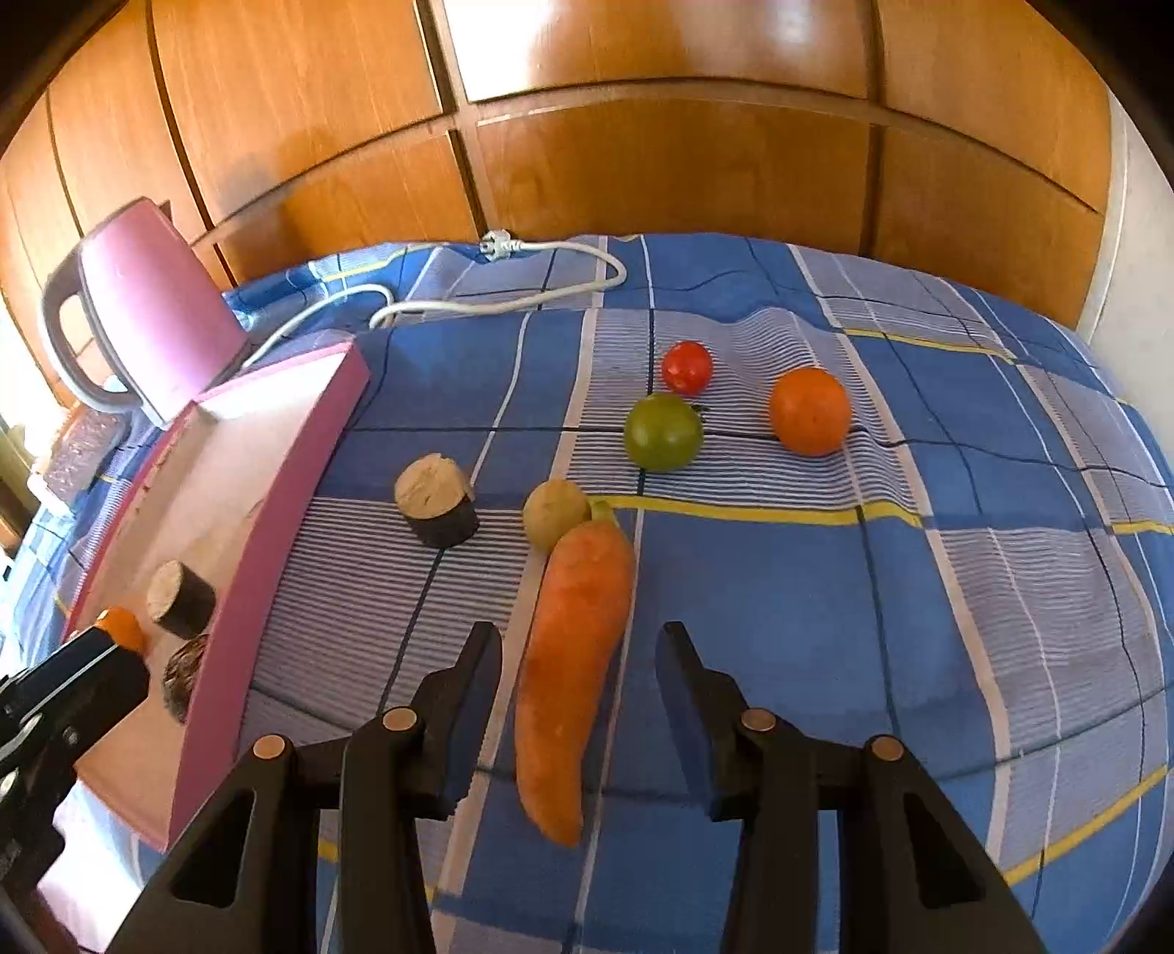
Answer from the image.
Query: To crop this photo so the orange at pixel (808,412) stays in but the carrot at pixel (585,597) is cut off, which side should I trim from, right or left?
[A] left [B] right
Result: A
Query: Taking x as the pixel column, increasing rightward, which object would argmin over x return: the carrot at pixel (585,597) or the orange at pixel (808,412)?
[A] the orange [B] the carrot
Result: B
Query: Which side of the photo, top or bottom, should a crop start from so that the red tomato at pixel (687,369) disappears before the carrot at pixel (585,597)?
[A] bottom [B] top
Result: B
